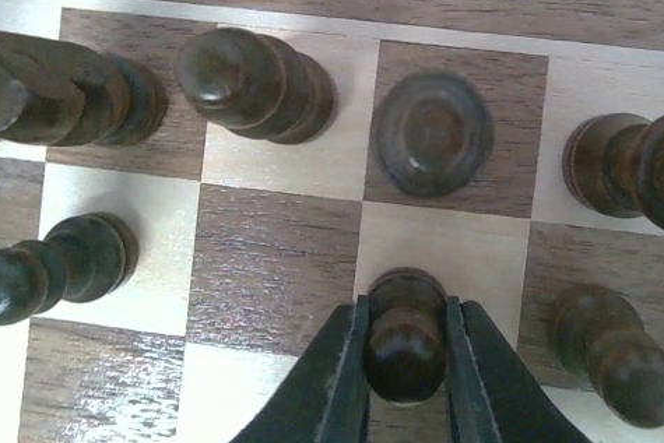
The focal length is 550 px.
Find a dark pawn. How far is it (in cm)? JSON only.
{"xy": [600, 343], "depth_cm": 8.0}
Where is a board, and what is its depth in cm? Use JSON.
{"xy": [262, 235], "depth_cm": 10.1}
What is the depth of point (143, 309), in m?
0.102
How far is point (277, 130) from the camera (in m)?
0.077
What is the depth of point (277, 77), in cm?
6.6
